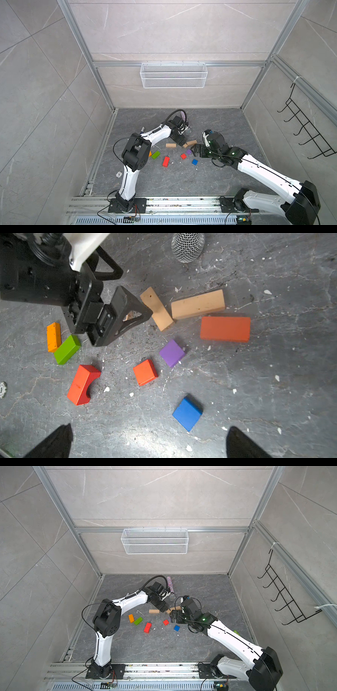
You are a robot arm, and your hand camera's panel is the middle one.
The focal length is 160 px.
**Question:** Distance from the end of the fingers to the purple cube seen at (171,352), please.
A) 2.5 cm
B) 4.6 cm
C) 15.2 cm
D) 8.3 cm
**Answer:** C

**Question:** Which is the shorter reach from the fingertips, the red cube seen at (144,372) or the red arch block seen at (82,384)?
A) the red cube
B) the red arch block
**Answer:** A

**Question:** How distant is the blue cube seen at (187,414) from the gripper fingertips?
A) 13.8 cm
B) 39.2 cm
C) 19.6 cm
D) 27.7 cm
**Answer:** A

